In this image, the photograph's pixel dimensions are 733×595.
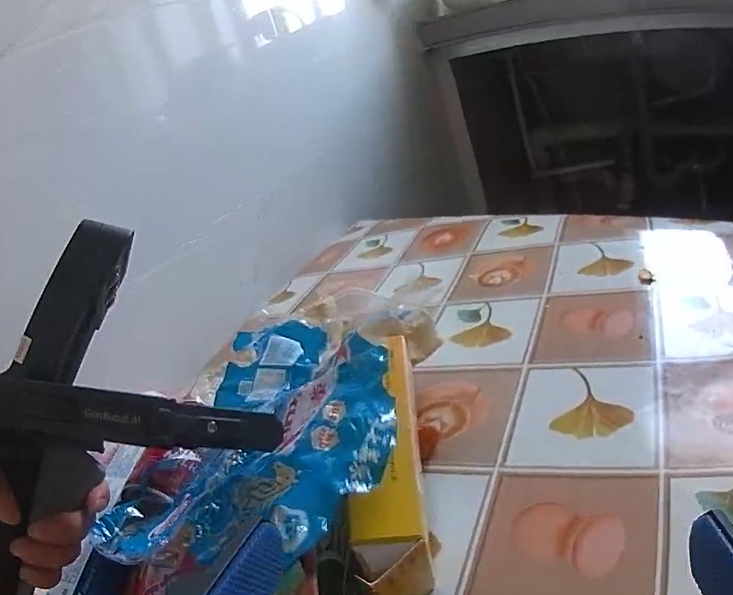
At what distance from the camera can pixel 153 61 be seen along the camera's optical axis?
55.7 cm

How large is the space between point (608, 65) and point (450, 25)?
487 millimetres

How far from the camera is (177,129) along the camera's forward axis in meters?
0.599

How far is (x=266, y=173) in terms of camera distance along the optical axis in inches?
28.85

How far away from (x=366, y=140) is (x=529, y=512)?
0.817 m

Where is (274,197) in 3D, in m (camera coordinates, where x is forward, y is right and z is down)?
(0.747, -0.142, -0.152)

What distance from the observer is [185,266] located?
613mm

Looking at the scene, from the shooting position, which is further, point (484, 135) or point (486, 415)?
point (484, 135)

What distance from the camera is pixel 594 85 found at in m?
1.278

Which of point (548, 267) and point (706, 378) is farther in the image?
point (548, 267)

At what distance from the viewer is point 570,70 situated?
4.275ft

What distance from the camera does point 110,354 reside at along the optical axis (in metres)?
0.521

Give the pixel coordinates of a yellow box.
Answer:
[392,484]

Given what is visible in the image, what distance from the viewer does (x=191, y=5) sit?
595mm

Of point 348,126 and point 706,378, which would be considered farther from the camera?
point 348,126

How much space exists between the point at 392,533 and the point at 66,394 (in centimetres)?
14.7

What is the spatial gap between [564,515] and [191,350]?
505 mm

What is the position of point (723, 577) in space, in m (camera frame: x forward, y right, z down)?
(0.065, 0.064, 0.051)
